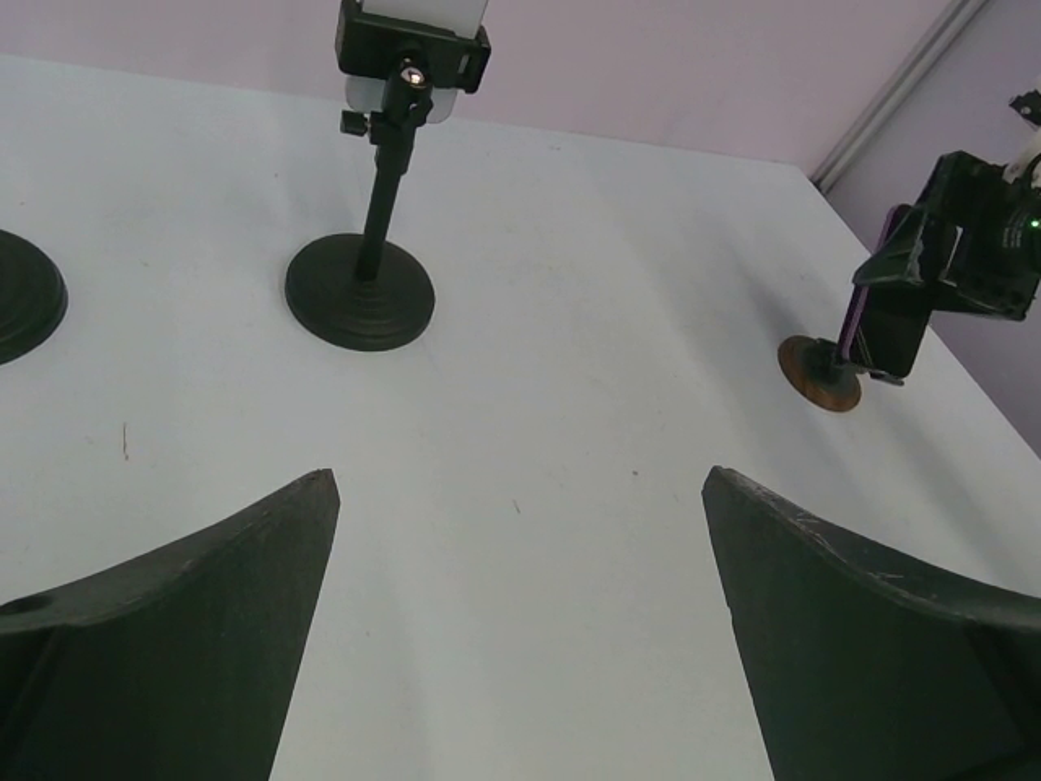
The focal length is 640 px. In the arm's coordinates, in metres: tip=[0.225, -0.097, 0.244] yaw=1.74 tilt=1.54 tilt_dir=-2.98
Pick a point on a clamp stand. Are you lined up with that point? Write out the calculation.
Clamp stand: pixel (34, 296)
Going straight down, the gripper lands at: (372, 698)
Error right in the image ≈ -0.236 m
Error up in the image ≈ 0.205 m
Image right, in the arm's axes = (cos(yaw), sin(yaw)) = (cos(1.74), sin(1.74)) = (-0.168, 0.986)
Image up, in the arm's axes = (-sin(yaw), cos(yaw)) = (-0.986, -0.168)
Move = error right · image right + error up · image up = -0.236 · (-0.168, 0.986) + 0.205 · (-0.986, -0.168) = (-0.162, -0.267) m
Target = tip + move = (0.225, -0.097) + (-0.162, -0.267) = (0.063, -0.364) m
Length of the move = √((-0.162)² + (-0.267)²) = 0.312 m
Lined up (within 0.02 m)? 0.312 ≥ 0.02, so no
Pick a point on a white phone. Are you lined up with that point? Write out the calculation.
White phone: pixel (360, 90)
Going straight down, the gripper lands at: (372, 698)
Error right in the image ≈ -0.073 m
Error up in the image ≈ 0.307 m
Image right, in the arm's axes = (cos(yaw), sin(yaw)) = (cos(1.74), sin(1.74)) = (-0.168, 0.986)
Image up, in the arm's axes = (-sin(yaw), cos(yaw)) = (-0.986, -0.168)
Move = error right · image right + error up · image up = -0.073 · (-0.168, 0.986) + 0.307 · (-0.986, -0.168) = (-0.290, -0.124) m
Target = tip + move = (0.225, -0.097) + (-0.290, -0.124) = (-0.065, -0.221) m
Length of the move = √((-0.290)² + (-0.124)²) = 0.315 m
Lined up (within 0.02 m)? 0.315 ≥ 0.02, so no
